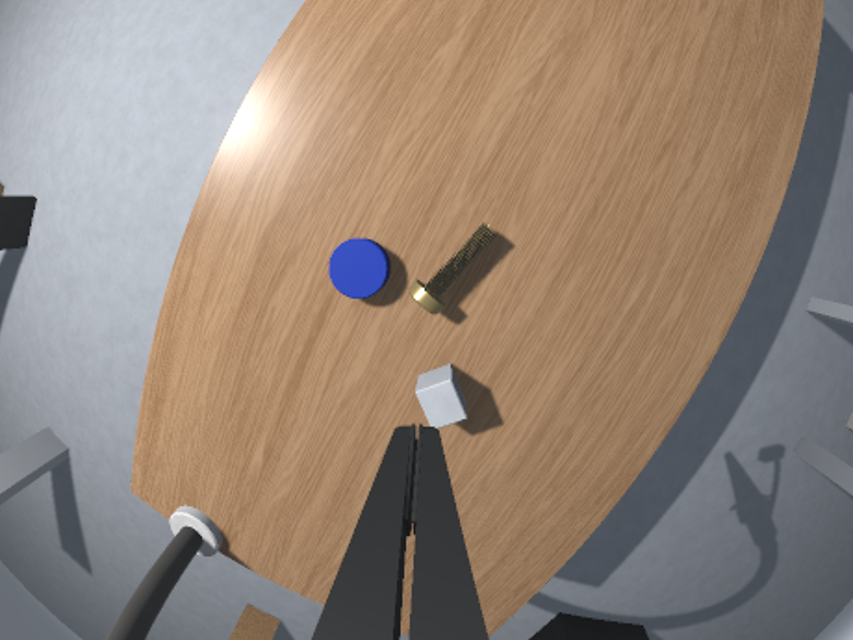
The left/right displacement of the bolt at x=451, y=271 relative to the tool tip is 7mm right.
The cylinder at x=358, y=268 is at a depth of 383mm.
The forward distance from the fingertips along the gripper's axis to the block at x=442, y=397 is 181mm.
From the lens, the bolt at x=451, y=271 is about 379mm away.
Aligning the TCP with the cylinder at x=358, y=268 requires a shift to the left.
Measured from the fingertips, point x=642, y=138 is 417mm away.
